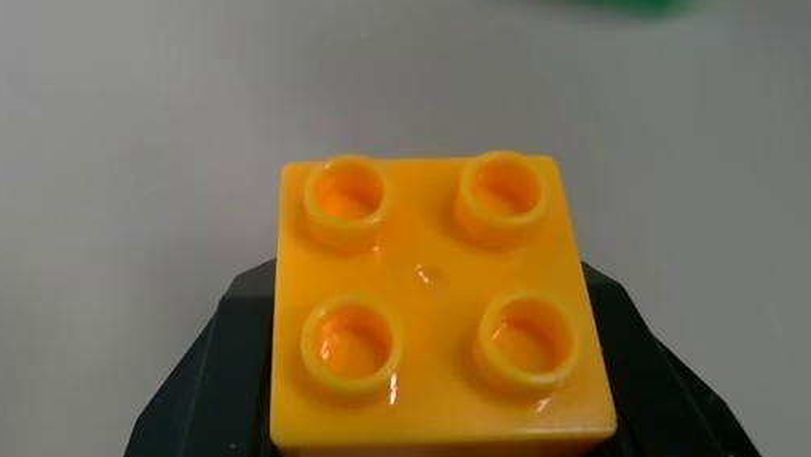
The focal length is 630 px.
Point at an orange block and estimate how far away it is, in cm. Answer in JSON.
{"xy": [438, 361], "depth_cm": 6.5}
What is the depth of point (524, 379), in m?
0.060
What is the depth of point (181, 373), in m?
0.068
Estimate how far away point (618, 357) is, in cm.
6.8
